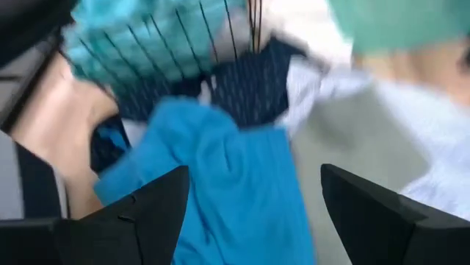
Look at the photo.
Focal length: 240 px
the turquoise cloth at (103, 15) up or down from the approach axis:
Up
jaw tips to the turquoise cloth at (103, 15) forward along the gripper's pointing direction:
23 centimeters
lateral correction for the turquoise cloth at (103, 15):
Left
